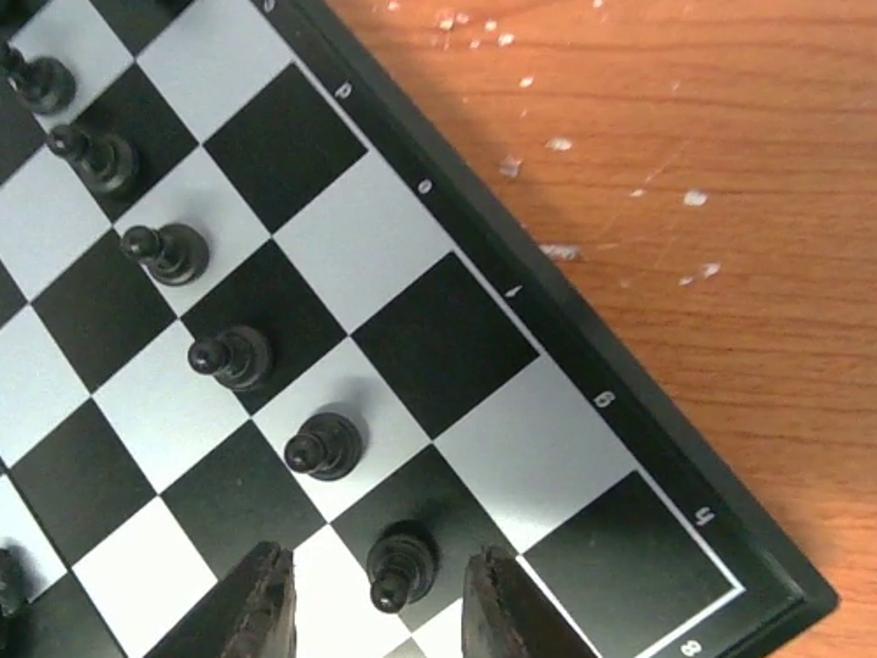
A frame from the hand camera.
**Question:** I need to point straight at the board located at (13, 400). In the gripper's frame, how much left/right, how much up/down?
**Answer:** Left by 10.0 centimetres; down by 2.6 centimetres.

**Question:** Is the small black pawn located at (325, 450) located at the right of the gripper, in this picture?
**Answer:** Nope.

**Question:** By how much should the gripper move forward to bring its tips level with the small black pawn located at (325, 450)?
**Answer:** 4.8 centimetres.

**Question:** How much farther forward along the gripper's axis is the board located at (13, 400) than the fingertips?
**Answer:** 8.3 centimetres.

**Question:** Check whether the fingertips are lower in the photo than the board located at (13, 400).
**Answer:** Yep.

